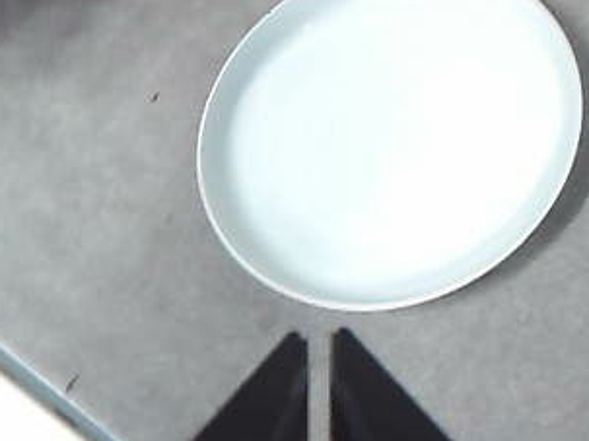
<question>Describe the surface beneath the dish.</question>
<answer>A mottled grey flat surface</answer>
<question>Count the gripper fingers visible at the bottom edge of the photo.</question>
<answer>Two</answer>
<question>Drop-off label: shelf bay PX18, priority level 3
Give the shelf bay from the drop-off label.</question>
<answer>PX18</answer>
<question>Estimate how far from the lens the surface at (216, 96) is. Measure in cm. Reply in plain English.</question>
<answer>Estimated at 45.0 centimetres.</answer>
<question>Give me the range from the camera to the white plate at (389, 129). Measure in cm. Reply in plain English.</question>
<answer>The white plate at (389, 129) sits about 42.0 centimetres away.</answer>
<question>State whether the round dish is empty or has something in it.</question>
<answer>Empty</answer>
